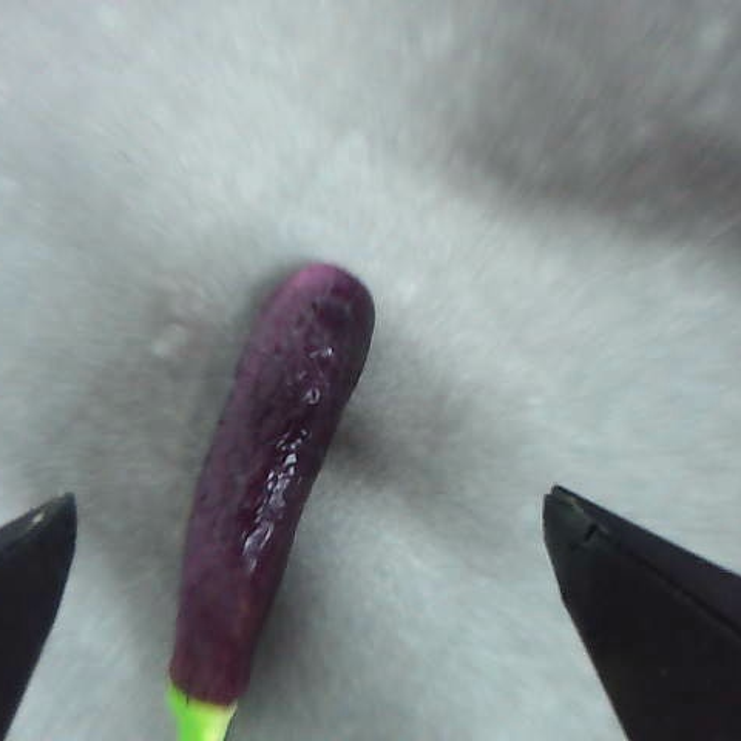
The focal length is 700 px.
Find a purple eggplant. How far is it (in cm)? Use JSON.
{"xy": [304, 354], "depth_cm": 23.0}
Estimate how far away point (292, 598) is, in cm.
24.5
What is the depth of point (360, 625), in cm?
23.7
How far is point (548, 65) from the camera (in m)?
0.28
